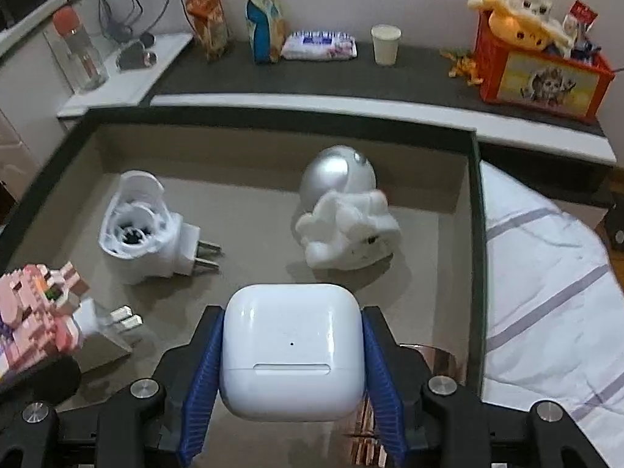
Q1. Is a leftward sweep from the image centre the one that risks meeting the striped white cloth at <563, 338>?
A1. no

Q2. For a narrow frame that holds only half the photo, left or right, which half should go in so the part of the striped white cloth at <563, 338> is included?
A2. right

